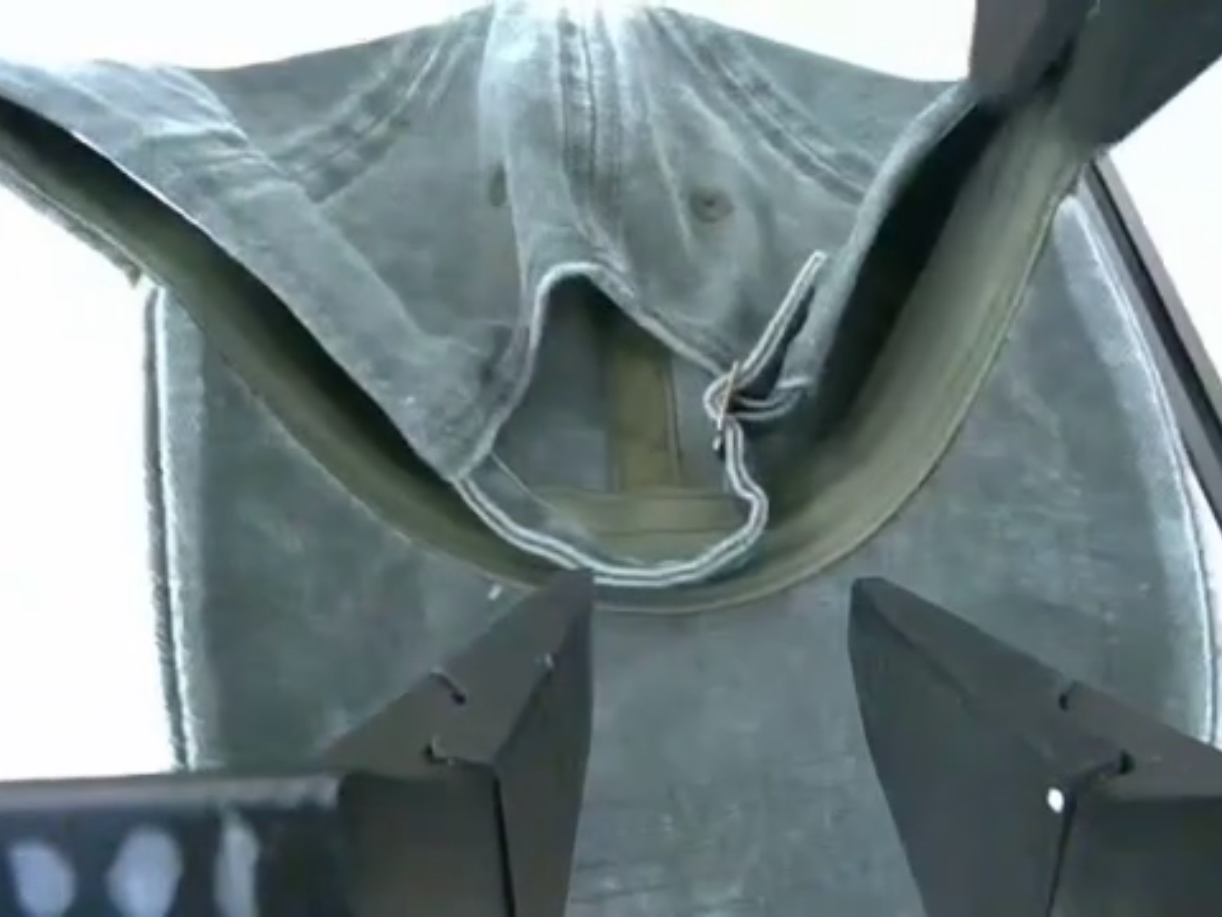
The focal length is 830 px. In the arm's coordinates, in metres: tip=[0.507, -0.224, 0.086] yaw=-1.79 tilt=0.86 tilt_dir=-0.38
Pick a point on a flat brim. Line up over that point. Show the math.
Flat brim: at (703, 739)
Spot straight below the gripper: (685, 672)
Gap right in the image: about 0.003 m
Gap up in the image: about -0.011 m
Image right, in the arm's axes = (cos(yaw), sin(yaw)) = (cos(-1.79), sin(-1.79)) = (-0.217, -0.976)
Image up, in the arm's axes = (-sin(yaw), cos(yaw)) = (0.976, -0.217)
Move = gap right * image right + gap up * image up = 0.003 * (-0.217, -0.976) + (-0.011) * (0.976, -0.217) = (-0.011, -0.001) m
Goal = tip + move = (0.507, -0.224) + (-0.011, -0.001) = (0.496, -0.225) m
Distance to move = sqrt((-0.011)^2 + (-0.001)^2) = 0.011 m
Already lined up (within 0.02 m)? 0.011 < 0.02, so yes
